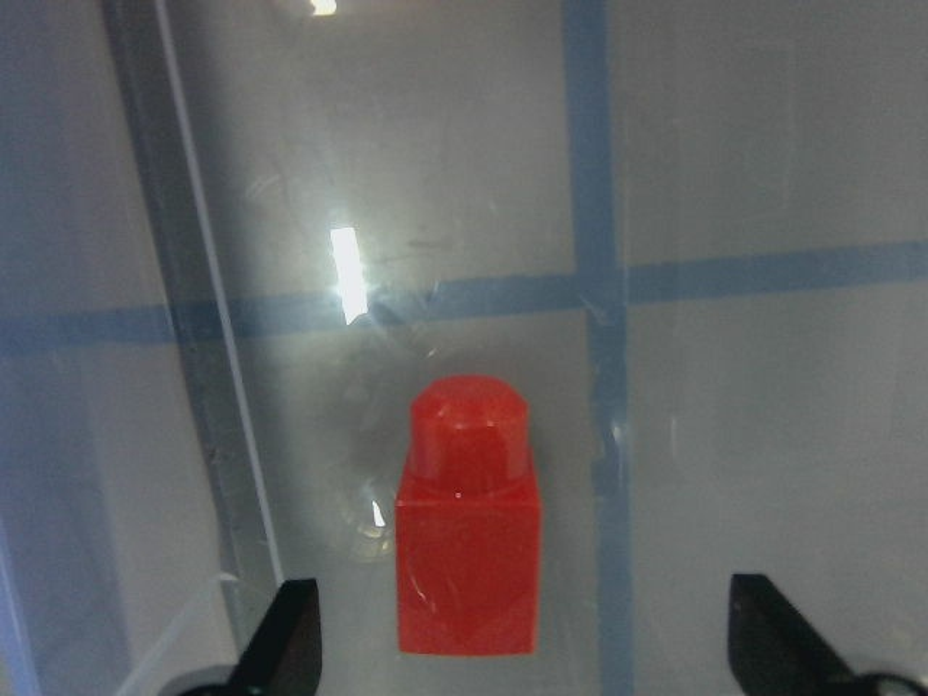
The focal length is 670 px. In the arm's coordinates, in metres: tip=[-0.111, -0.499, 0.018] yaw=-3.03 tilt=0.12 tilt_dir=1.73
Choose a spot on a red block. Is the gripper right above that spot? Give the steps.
Red block: at (467, 531)
Where the gripper would land: (520, 591)
Error right in the picture ≈ -0.011 m
Error up in the picture ≈ 0.024 m
Picture right, in the arm's axes = (cos(yaw), sin(yaw)) = (cos(-3.03), sin(-3.03)) = (-0.994, -0.111)
Picture up, in the arm's axes = (-sin(yaw), cos(yaw)) = (0.111, -0.994)
Move = error right · picture right + error up · picture up = -0.011 · (-0.994, -0.111) + 0.024 · (0.111, -0.994) = (0.014, -0.023) m
New position = tip + move = (-0.111, -0.499) + (0.014, -0.023) = (-0.097, -0.522) m
Distance to move = √(0.014² + (-0.023)²) = 0.027 m
Lined up (within 0.02 m)? 0.027 ≥ 0.02, so no
